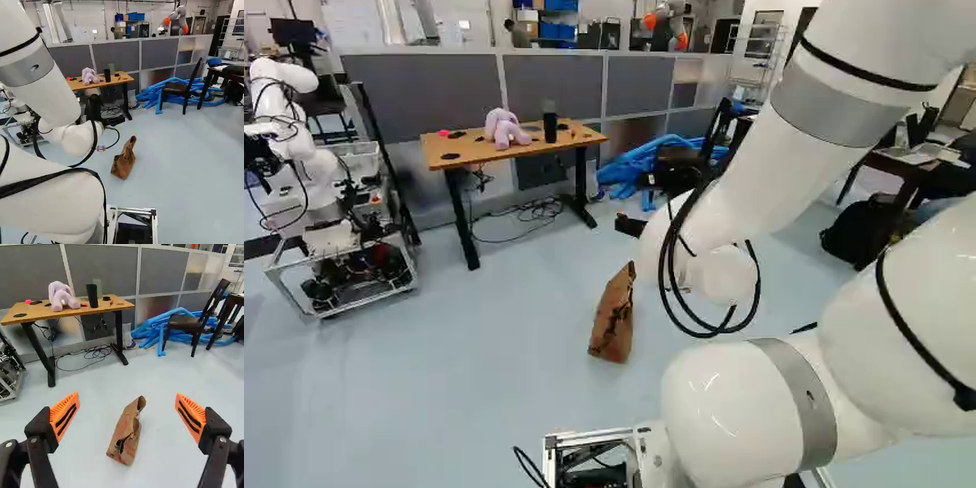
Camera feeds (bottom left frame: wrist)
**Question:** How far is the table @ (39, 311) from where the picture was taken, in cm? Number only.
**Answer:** 87

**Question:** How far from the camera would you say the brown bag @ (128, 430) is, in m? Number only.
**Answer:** 0.66

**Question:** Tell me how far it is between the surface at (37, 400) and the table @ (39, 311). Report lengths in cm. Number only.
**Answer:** 82

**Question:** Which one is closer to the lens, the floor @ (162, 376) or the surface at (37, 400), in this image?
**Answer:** surface at (37, 400)

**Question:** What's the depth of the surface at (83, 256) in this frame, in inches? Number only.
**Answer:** 45

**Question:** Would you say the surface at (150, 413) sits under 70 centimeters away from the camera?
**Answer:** no

